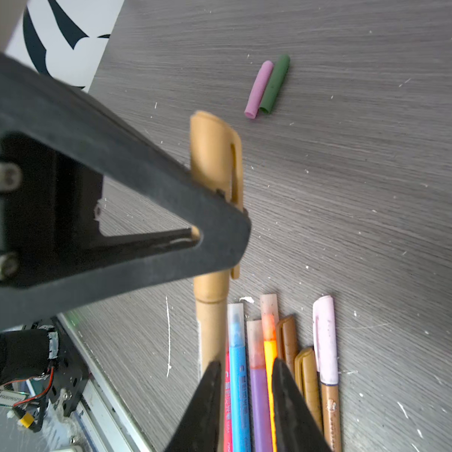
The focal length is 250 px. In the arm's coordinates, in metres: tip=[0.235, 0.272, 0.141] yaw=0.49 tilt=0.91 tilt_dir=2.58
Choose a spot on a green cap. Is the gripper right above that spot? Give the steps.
Green cap: at (276, 84)
Spot straight below the gripper: (330, 340)
Gap right in the picture ~ -0.032 m
Gap up in the picture ~ 0.231 m
Picture right, in the arm's axes = (cos(yaw), sin(yaw)) = (cos(0.49), sin(0.49)) = (0.882, 0.471)
Picture up, in the arm's axes = (-sin(yaw), cos(yaw)) = (-0.471, 0.882)
Move = gap right * picture right + gap up * picture up = -0.032 * (0.882, 0.471) + 0.231 * (-0.471, 0.882) = (-0.137, 0.189) m
Goal = tip + move = (0.235, 0.272) + (-0.137, 0.189) = (0.098, 0.461) m
Length of the move = sqrt((-0.137)**2 + 0.189**2) = 0.233 m
Lined up (within 0.02 m)? 0.233 >= 0.02, so no
